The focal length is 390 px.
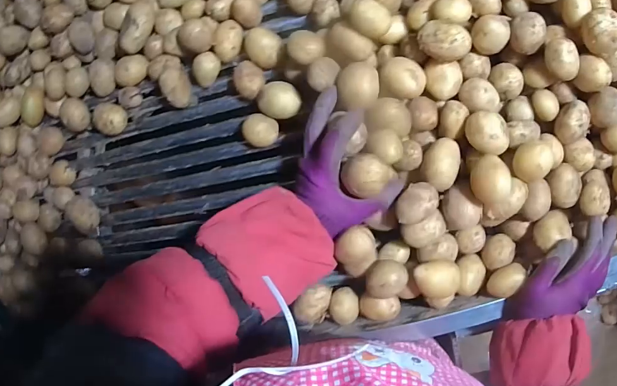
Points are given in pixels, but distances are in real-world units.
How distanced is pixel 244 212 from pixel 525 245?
32.6cm

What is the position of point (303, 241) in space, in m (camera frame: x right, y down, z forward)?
(-0.006, 0.049, 0.392)

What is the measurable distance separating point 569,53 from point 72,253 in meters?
0.69

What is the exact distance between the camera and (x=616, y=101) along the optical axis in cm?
31.2

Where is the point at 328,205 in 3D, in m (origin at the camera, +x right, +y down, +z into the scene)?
(0.020, 0.013, 0.399)

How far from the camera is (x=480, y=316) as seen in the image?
0.41 metres

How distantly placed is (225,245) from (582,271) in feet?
1.21

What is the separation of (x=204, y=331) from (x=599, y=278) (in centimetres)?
41.7

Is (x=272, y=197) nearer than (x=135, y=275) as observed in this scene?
No

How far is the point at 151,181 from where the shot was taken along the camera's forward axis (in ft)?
1.76

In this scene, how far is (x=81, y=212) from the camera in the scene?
1.602 ft

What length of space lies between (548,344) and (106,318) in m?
0.42

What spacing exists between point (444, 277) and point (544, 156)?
0.16 m

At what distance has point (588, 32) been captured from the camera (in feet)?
0.96

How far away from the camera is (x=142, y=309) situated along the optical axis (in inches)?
11.76

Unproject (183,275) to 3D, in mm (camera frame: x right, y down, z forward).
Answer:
(-112, 76, 333)

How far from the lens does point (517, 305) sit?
1.232ft

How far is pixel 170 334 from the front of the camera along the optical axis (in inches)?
11.83

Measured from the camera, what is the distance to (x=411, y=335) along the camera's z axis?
0.43 m
